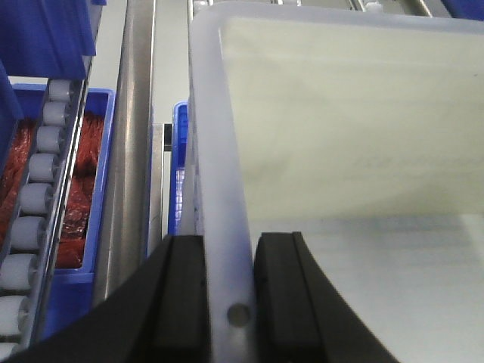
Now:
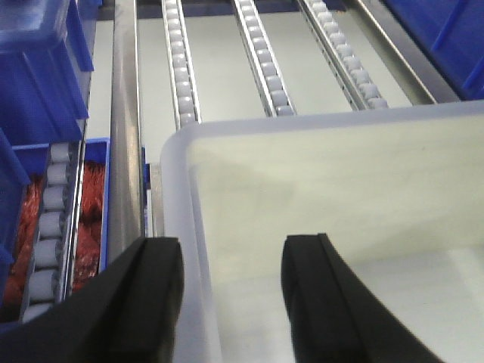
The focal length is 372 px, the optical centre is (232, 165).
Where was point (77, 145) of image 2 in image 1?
[79, 85]
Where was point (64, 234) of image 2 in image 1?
[56, 180]
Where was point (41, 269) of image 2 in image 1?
[26, 216]
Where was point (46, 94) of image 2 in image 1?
[52, 19]
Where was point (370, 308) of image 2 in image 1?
on the gripper
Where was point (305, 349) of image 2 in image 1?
on the gripper
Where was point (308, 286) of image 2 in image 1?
on the gripper
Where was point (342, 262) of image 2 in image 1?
on the gripper
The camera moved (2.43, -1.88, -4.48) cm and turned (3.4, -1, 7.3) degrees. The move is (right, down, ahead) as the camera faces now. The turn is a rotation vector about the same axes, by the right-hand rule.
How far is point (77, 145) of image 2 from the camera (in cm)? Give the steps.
Same point in image 1: (79, 85)
Lens distortion: small
Corrected for the turn = (79, 85) rotated by (-3.4, 1, -7.3) degrees = (81, 128)
Parallax in y = 128 − 145 = -17 px
Pixels from centre = 128 − 165 = -37 px
Depth = (focal length × move down − pixels from centre × move ahead) ÷ parallax = (372 × (-1.88) − (-37) × (-4.48)) ÷ (-17) = (-699.36 − 165.76) ÷ (-17) = -865.12 ÷ (-17) = 50.9 cm
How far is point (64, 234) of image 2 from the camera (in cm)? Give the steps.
Same point in image 1: (56, 180)
Lens distortion: small
Corrected for the turn = (56, 180) rotated by (-3.4, 1, -7.3) degrees = (68, 224)
Parallax in y = 224 − 234 = -10 px
Pixels from centre = 224 − 165 = 59 px
Depth = (focal length × move down − pixels from centre × move ahead) ÷ parallax = (372 × (-1.88) − 59 × (-4.48)) ÷ (-10) = (-699.36 − (-264.32)) ÷ (-10) = -435.04 ÷ (-10) = 43.5 cm
